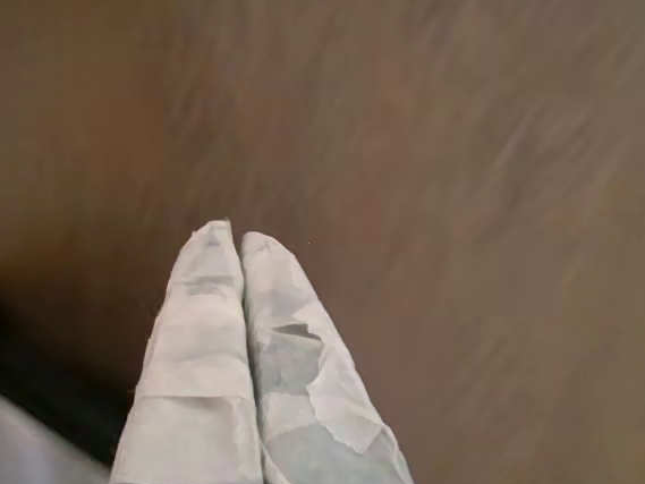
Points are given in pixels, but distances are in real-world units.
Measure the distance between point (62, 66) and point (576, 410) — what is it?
1.822ft

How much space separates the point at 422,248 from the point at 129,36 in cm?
31.3

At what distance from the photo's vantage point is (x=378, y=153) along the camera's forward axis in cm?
65.3

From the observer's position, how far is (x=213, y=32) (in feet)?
2.043

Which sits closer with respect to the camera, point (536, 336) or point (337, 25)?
point (337, 25)

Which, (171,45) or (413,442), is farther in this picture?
(413,442)

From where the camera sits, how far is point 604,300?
694 millimetres

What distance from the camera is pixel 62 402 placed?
55.7 centimetres

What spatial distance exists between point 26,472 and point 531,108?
0.497 m

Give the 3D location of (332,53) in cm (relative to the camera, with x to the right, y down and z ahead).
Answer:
(0.5, -15.6, 63.3)

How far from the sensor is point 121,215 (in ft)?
2.136

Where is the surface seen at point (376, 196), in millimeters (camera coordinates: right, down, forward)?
(43, -38, 660)

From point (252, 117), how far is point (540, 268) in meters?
0.281

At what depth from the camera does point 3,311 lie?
0.664 meters

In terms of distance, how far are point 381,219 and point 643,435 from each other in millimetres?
313

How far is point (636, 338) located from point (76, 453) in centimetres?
49.3

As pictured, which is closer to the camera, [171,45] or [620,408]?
[171,45]

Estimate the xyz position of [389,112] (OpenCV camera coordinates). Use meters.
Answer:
(0.051, -0.107, 0.646)

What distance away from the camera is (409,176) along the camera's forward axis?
65.9 centimetres

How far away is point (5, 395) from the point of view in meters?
0.511

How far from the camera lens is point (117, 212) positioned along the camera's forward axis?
0.650 m
